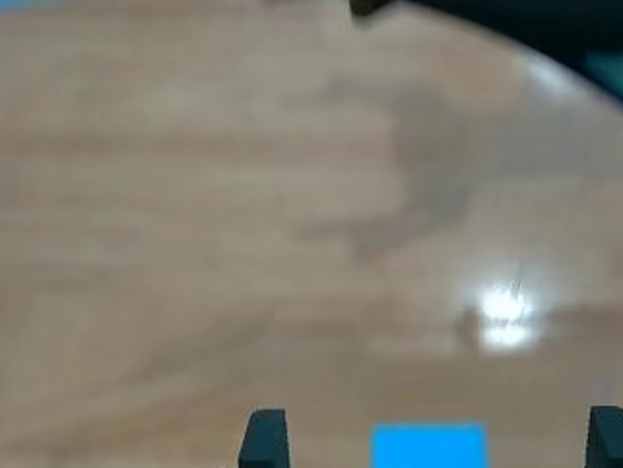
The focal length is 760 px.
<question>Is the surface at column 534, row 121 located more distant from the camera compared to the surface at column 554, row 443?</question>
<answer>Yes.</answer>
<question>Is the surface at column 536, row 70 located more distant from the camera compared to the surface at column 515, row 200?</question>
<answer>Yes.</answer>
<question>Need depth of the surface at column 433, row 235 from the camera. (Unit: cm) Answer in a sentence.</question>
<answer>The estimated depth of the surface at column 433, row 235 from the camera is 35.4 centimeters.</answer>
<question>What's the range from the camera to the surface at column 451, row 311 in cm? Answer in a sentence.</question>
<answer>Seen from the camera, the surface at column 451, row 311 lies at a depth of 32.8 centimeters.</answer>
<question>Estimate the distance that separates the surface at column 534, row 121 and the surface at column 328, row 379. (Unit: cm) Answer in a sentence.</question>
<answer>The straight-line distance between the surface at column 534, row 121 and the surface at column 328, row 379 is 18.4 centimeters.</answer>
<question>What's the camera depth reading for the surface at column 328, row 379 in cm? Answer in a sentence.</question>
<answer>The surface at column 328, row 379 has a depth from the camera of 31.3 centimeters.</answer>
